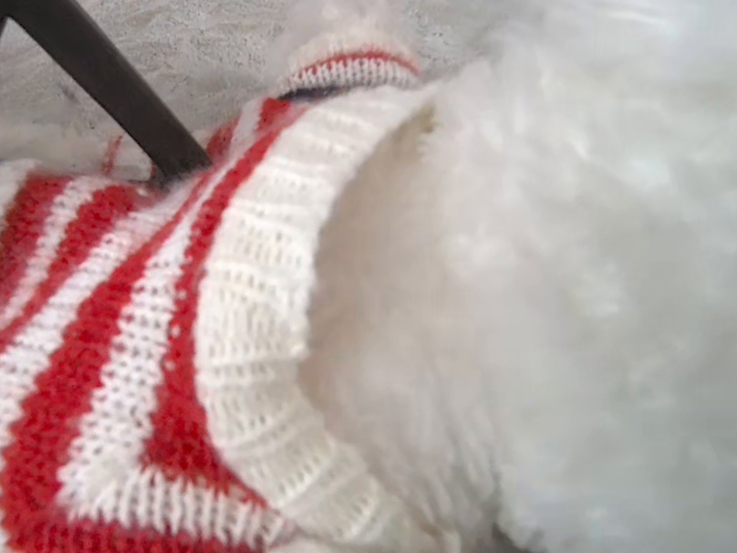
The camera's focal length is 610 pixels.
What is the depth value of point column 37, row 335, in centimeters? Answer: 8.9 centimetres.
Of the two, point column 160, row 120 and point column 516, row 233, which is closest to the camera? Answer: Point column 516, row 233, I think.
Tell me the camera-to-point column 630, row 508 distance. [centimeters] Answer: 9.2 centimetres.
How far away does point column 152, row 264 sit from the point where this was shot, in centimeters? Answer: Close to 9.2 centimetres.
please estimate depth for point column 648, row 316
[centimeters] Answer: It's about 9.2 centimetres away.
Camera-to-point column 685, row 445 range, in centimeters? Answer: 9.0 centimetres.
